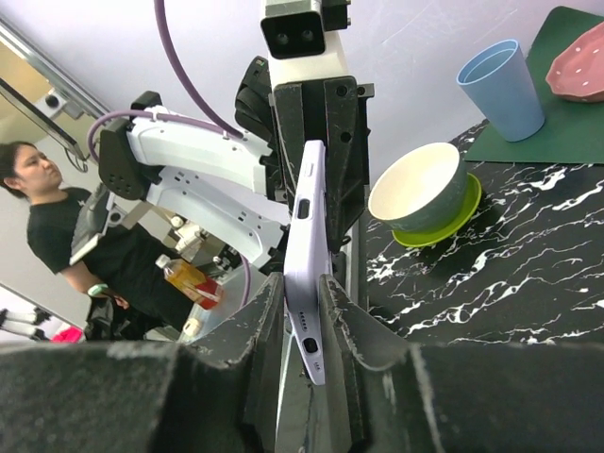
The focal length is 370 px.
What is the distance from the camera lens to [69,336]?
2.13 metres

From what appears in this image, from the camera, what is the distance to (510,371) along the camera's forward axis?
32 millimetres

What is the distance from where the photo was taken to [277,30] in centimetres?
24.9

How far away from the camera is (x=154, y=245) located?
168.8cm

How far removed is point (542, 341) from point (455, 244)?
0.19 meters

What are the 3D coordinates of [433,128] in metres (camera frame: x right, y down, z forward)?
(0.256, -0.204, 0.739)

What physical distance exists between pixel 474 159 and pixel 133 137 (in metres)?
0.52

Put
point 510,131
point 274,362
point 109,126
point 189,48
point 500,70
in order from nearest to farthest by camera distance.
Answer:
point 274,362
point 109,126
point 500,70
point 510,131
point 189,48

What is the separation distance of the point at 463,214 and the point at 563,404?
53.3cm

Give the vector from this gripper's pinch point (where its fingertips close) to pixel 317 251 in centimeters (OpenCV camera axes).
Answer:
(0.7, -1.0, 1.7)

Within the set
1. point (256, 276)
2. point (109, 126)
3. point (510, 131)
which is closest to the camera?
point (109, 126)

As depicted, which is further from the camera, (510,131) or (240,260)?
(240,260)

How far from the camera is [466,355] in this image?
0.03m

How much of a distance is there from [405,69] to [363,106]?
18.55 inches

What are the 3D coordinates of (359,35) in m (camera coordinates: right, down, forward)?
(0.095, -0.346, 0.651)

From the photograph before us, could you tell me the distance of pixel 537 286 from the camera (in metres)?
0.39

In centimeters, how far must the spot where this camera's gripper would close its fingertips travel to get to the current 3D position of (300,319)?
1.8

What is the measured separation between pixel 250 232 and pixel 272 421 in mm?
462

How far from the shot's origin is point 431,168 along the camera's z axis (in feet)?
1.92

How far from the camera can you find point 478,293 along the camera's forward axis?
0.44 m

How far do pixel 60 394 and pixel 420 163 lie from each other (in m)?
0.61

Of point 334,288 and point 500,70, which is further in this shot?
point 500,70

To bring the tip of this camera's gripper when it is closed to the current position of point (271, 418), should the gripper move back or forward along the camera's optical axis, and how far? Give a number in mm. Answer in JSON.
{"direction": "back", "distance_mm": 69}

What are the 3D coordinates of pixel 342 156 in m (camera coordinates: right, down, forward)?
(0.025, -0.051, 0.253)

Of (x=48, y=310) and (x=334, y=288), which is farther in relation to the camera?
(x=48, y=310)

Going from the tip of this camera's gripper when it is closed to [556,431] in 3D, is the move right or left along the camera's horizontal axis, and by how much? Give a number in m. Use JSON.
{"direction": "right", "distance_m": 0.022}

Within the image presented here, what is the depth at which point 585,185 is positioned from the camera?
1.417ft
